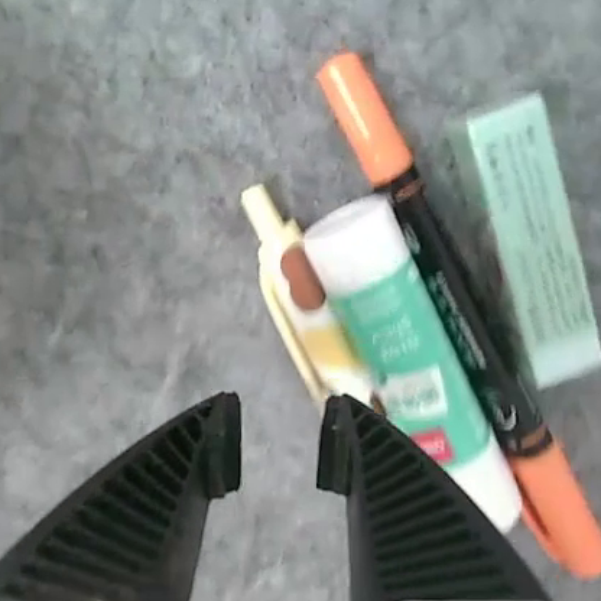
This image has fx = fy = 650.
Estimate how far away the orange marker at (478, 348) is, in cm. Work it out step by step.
True span ≈ 13.6 cm
Endpoints: (338, 57), (588, 576)
Apparent span = √((588 − 338)² + (576 − 57)²) = 576 px
Depth = focal length × true span / apparent span = 650 × 13.6 / 576 = 15.3 cm
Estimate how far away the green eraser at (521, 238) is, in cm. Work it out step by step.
True span ≈ 6.4 cm
Endpoints: (491, 109), (556, 383)
Apparent span = √((556 − 491)² + (383 − 109)²) = 282 px
Depth = focal length × true span / apparent span = 650 × 6.4 / 282 = 14.8 cm
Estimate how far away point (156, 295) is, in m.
0.15
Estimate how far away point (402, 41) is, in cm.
14.3
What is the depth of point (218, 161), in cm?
14.8
